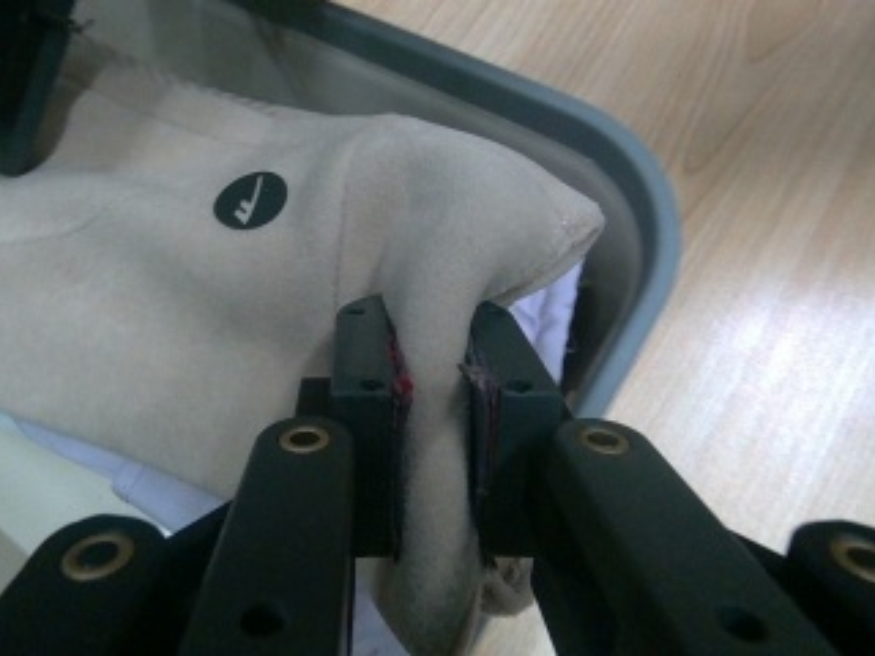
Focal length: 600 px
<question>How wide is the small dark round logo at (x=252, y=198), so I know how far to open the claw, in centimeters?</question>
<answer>1.6</answer>
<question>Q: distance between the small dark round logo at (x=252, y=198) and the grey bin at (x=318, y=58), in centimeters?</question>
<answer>6.5</answer>
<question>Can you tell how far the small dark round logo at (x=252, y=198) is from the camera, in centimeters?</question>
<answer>13.1</answer>
